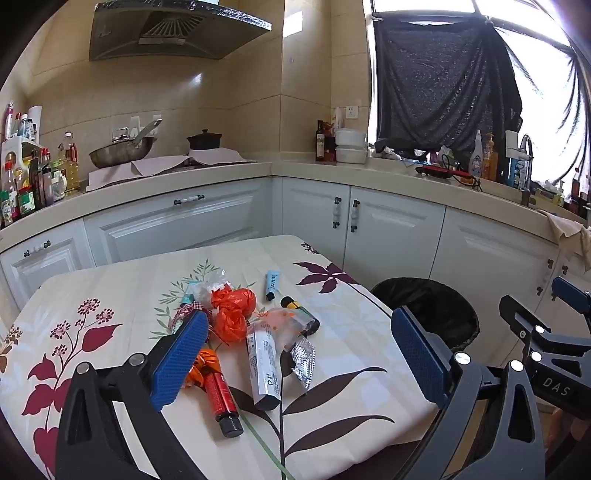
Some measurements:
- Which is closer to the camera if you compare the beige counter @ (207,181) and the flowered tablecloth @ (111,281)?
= flowered tablecloth
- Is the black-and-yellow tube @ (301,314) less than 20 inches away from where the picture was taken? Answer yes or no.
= yes
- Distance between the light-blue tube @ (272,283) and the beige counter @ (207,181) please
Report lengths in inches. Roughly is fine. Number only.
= 22
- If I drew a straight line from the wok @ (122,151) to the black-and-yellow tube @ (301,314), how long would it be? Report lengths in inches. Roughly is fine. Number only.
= 35
